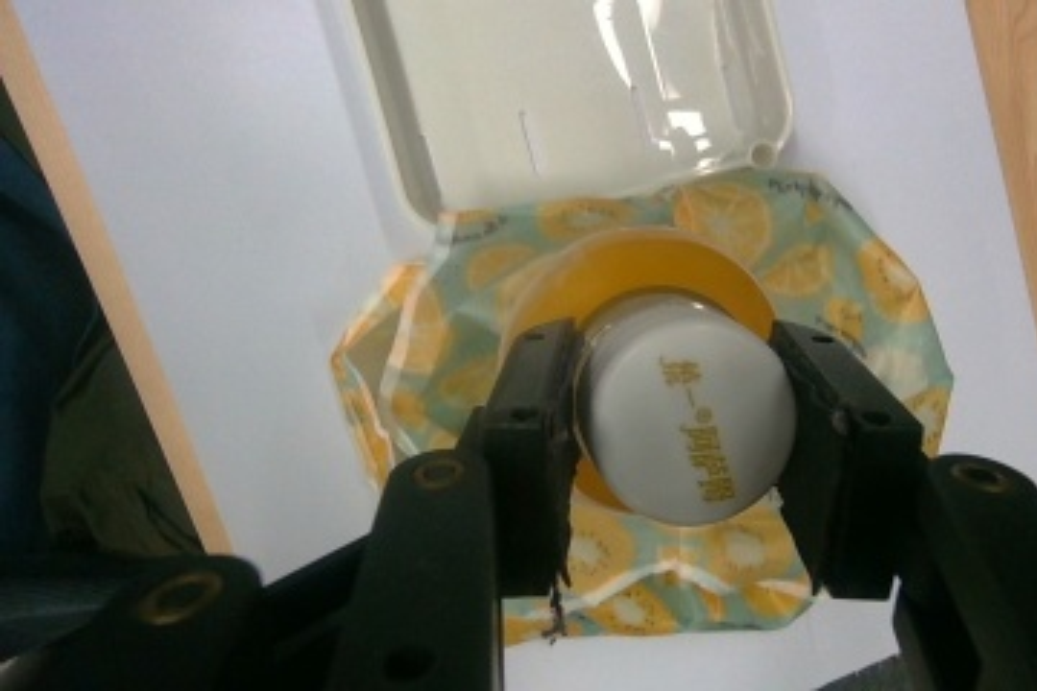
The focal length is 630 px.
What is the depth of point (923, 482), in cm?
7.3
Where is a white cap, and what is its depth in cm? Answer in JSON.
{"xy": [684, 395], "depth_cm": 8.9}
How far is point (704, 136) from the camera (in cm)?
35.4
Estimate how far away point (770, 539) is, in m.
0.29
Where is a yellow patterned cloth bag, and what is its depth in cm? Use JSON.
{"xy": [666, 580], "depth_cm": 31.1}
